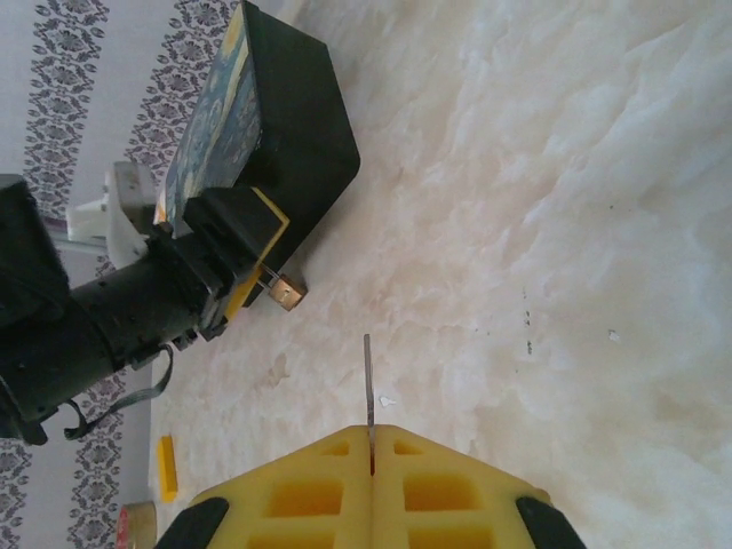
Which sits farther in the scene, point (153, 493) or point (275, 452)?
point (153, 493)

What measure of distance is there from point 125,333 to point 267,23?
0.929 feet

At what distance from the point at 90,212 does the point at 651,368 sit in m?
0.359

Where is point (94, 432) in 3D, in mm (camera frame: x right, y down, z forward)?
(-491, 278, 805)

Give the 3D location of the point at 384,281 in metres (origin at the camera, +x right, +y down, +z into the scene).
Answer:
(0.013, 0.002, 0.312)

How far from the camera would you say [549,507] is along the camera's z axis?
0.203ft

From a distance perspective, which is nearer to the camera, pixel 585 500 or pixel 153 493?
pixel 585 500

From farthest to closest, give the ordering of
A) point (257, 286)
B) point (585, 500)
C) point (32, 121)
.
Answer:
point (32, 121) → point (257, 286) → point (585, 500)

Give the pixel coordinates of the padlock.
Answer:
(286, 294)

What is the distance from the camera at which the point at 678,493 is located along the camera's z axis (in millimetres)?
160

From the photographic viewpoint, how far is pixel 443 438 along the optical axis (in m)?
0.252

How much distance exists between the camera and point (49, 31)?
548mm

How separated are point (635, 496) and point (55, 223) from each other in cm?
103.1

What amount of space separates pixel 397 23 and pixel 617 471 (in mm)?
327

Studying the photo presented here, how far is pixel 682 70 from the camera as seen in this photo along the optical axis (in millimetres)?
178

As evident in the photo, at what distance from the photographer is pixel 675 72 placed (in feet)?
0.588

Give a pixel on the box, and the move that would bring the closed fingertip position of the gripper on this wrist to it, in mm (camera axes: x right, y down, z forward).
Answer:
(275,126), offset (-63, -140, 215)

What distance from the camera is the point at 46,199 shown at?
823mm

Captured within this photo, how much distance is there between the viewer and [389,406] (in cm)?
29.2

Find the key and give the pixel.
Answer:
(368, 383)
